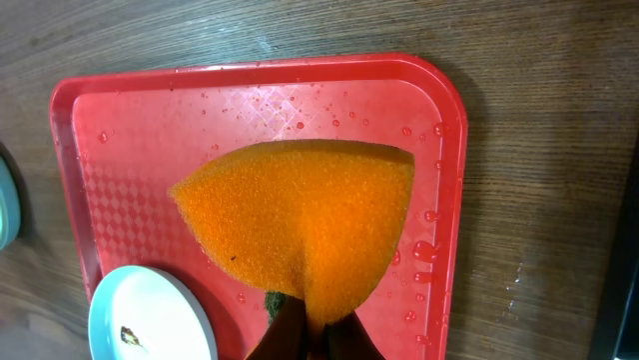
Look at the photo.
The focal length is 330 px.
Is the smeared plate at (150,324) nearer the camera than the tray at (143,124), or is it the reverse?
tray
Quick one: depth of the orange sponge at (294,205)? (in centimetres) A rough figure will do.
8
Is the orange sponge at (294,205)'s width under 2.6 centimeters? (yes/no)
No
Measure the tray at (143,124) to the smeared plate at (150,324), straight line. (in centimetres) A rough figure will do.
23
